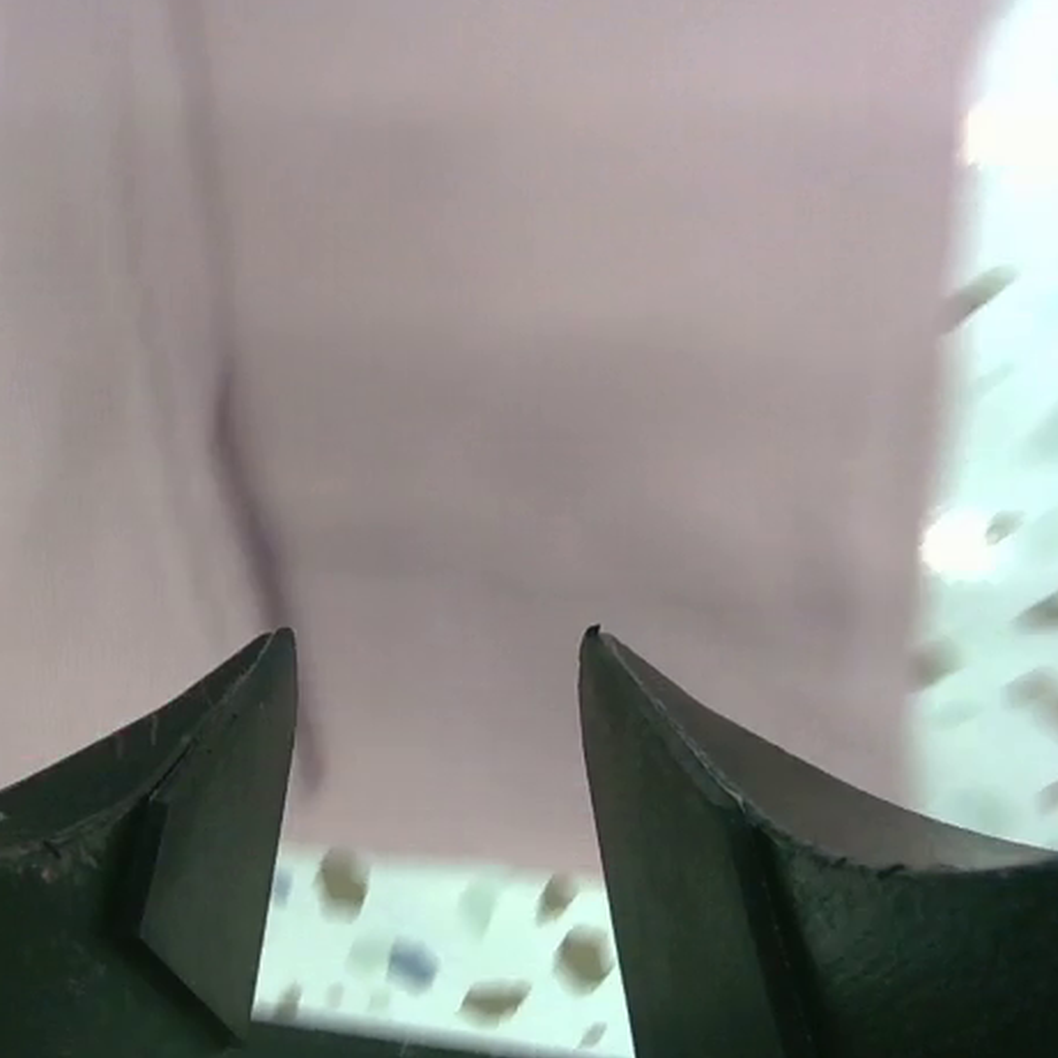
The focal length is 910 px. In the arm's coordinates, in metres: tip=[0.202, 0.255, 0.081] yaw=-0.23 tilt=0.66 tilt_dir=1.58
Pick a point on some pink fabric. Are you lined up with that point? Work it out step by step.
Pink fabric: pixel (560, 270)
Where the gripper would land if it went straight down: (494, 550)
Error right in the image: about 0.015 m
Error up in the image: about 0.065 m
Image right, in the arm's axes = (cos(yaw), sin(yaw)) = (cos(-0.23), sin(-0.23)) = (0.974, -0.228)
Image up, in the arm's axes = (-sin(yaw), cos(yaw)) = (0.228, 0.974)
Move = error right * image right + error up * image up = 0.015 * (0.974, -0.228) + 0.065 * (0.228, 0.974) = (0.029, 0.060) m
New position = tip + move = (0.202, 0.255) + (0.029, 0.060) = (0.231, 0.315) m
Length of the move = sqrt(0.029^2 + 0.060^2) = 0.067 m
Lined up (within 0.02 m)? 0.067 >= 0.02, so no
